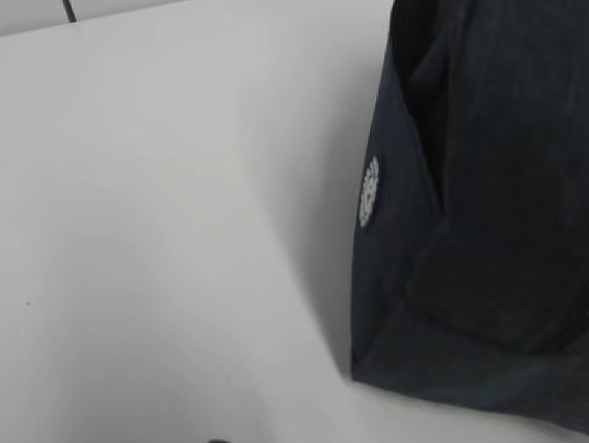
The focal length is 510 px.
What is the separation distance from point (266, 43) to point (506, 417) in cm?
34.3

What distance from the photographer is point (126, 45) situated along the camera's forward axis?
0.44m

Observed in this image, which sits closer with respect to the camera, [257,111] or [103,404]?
[103,404]

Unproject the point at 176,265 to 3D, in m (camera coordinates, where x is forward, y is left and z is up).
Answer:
(0.300, 0.070, -0.026)

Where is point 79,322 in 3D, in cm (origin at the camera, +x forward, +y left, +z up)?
(27.5, 11.5, -5.4)

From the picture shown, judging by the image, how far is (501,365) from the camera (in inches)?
7.12

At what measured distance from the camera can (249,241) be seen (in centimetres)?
31.2

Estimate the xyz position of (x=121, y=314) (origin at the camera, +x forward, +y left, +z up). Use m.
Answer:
(0.279, 0.095, -0.051)

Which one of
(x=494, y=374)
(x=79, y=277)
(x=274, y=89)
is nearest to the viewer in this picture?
(x=494, y=374)

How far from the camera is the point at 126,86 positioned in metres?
0.41

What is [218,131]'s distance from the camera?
37.5 centimetres

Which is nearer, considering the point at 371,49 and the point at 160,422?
the point at 160,422

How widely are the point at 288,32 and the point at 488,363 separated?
359 millimetres

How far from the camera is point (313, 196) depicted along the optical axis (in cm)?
33.6

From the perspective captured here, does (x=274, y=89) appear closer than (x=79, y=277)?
No

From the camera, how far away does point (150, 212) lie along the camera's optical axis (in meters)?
0.33

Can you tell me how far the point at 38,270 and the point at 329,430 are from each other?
7.31 inches

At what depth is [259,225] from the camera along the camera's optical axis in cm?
32.0

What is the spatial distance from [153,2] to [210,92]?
0.16m

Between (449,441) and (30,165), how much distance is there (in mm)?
306

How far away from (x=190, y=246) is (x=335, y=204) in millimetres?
96

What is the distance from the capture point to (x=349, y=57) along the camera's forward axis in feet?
1.43

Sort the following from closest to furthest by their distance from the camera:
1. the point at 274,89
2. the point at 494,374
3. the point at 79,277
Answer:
the point at 494,374 < the point at 79,277 < the point at 274,89
